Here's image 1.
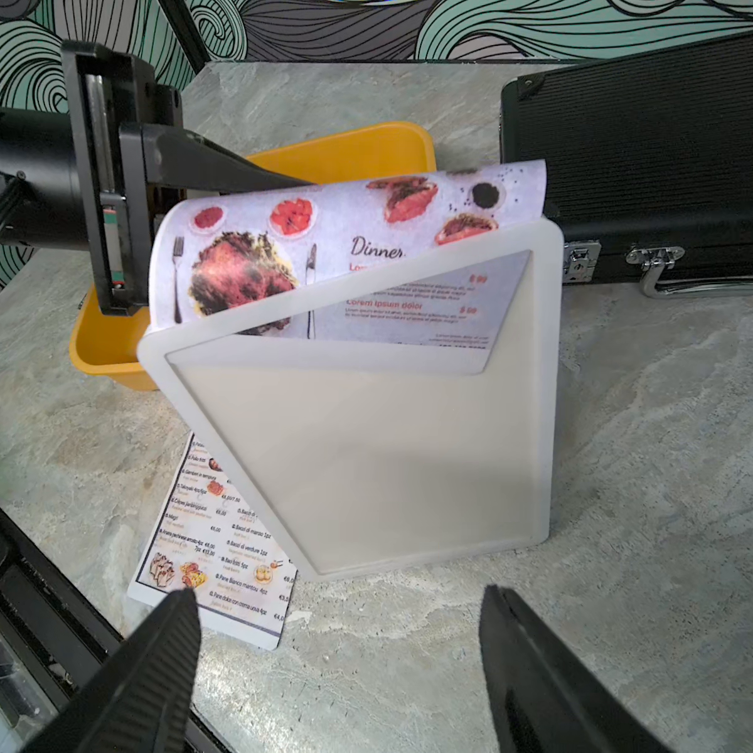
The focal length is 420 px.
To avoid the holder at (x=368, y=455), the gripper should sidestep left.
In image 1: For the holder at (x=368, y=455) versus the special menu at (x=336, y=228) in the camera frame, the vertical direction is down.
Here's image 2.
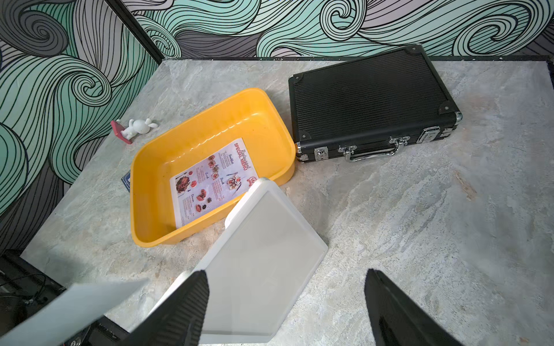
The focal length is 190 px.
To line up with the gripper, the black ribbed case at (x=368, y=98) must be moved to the left in this image.
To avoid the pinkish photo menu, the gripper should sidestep right.
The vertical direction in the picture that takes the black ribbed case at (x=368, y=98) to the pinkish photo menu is down.
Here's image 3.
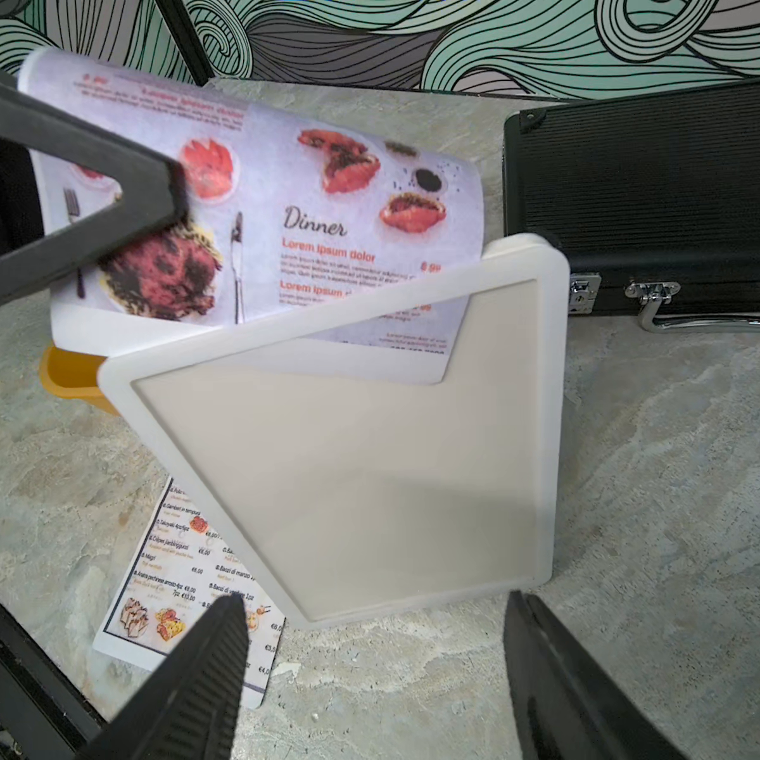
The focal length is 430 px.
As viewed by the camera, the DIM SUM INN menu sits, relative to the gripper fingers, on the left.
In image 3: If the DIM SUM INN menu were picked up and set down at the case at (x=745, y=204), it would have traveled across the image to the right.
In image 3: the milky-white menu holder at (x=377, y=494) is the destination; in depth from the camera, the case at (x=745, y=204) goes closer
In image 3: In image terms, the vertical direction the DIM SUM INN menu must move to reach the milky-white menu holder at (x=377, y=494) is down.
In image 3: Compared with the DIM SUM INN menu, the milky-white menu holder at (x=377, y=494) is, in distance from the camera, farther.
